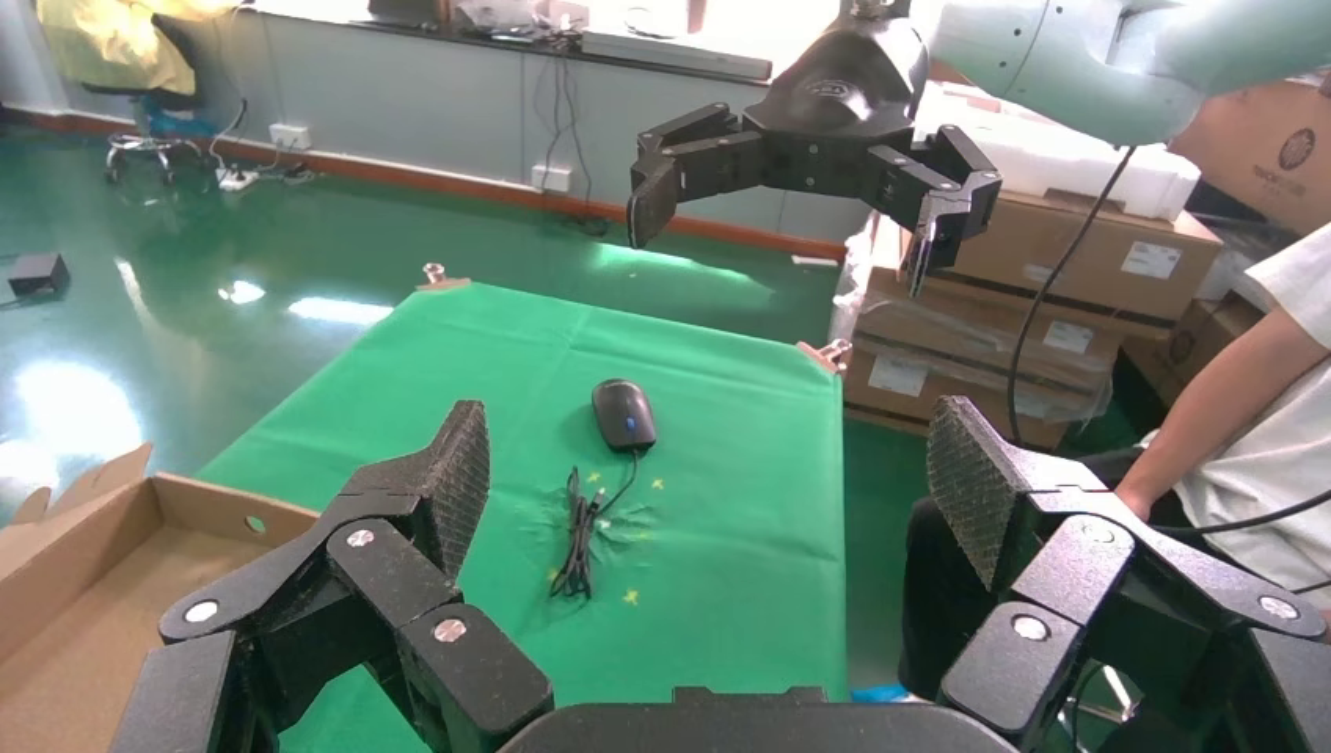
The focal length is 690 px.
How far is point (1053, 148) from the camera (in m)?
1.61
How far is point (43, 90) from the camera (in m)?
3.24
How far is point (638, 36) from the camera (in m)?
2.62
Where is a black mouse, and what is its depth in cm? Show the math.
Pixel: (623, 414)
Endpoints: (597, 422), (651, 412)
Apparent size = √((651 − 597)² + (422 − 412)²) = 55 px
True size ≈ 5.7 cm
Distance from the camera = focal length × true size / apparent size = 690 × 5.7 / 55 = 71.5 cm
